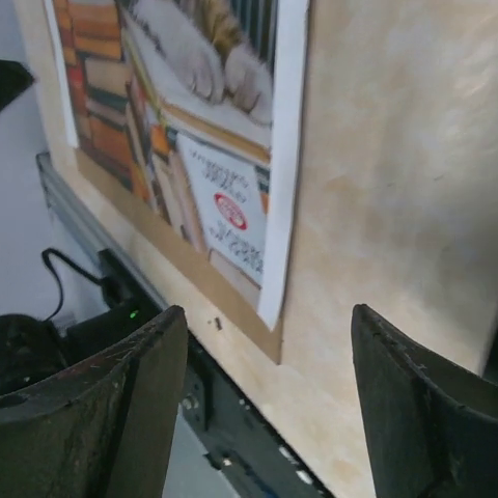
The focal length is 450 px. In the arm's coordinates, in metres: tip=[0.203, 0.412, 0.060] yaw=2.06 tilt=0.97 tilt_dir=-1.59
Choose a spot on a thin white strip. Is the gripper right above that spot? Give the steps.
Thin white strip: pixel (276, 228)
Where the gripper would land: (359, 274)
Error right in the image ≈ -0.048 m
Error up in the image ≈ 0.004 m
Image right, in the arm's axes = (cos(yaw), sin(yaw)) = (cos(2.06), sin(2.06)) = (-0.470, 0.883)
Image up, in the arm's axes = (-sin(yaw), cos(yaw)) = (-0.883, -0.470)
Move = error right × image right + error up × image up = -0.048 × (-0.470, 0.883) + 0.004 × (-0.883, -0.470) = (0.019, -0.044) m
Goal = tip + move = (0.203, 0.412) + (0.019, -0.044) = (0.222, 0.368) m
Length of the move = √(0.019² + (-0.044)²) = 0.048 m
Lined up (within 0.02 m)? 0.048 ≥ 0.02, so no
